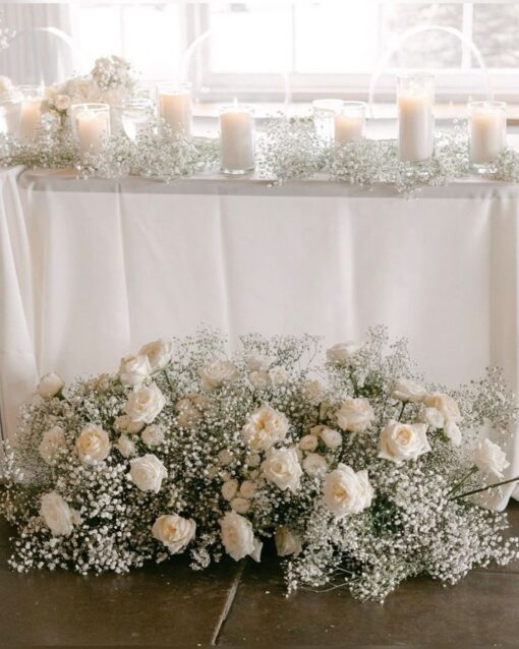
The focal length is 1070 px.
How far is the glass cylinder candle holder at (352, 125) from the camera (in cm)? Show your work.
Edge pixels: (347, 101), (347, 143)
True size ≈ 9.8 cm
Size in pixels = 143 - 101 = 42 px
Depth = focal length × true size / size in pixels = 1070 × 9.8 / 42 = 249.7 cm
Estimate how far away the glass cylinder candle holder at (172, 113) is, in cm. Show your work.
Edge pixels: (176, 83), (176, 134)
True size ≈ 12.8 cm
Size in pixels = 134 - 83 = 51 px
Depth = focal length × true size / size in pixels = 1070 × 12.8 / 51 = 268.5 cm
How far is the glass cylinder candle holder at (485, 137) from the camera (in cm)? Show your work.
Edge pixels: (485, 101), (485, 172)
True size ≈ 16.5 cm
Size in pixels = 172 - 101 = 71 px
Depth = focal length × true size / size in pixels = 1070 × 16.5 / 71 = 248.7 cm
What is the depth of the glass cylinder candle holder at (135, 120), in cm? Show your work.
Edge pixels: (134, 99), (134, 141)
True size ≈ 10.5 cm
Size in pixels = 141 - 99 = 42 px
Depth = focal length × true size / size in pixels = 1070 × 10.5 / 42 = 267.5 cm
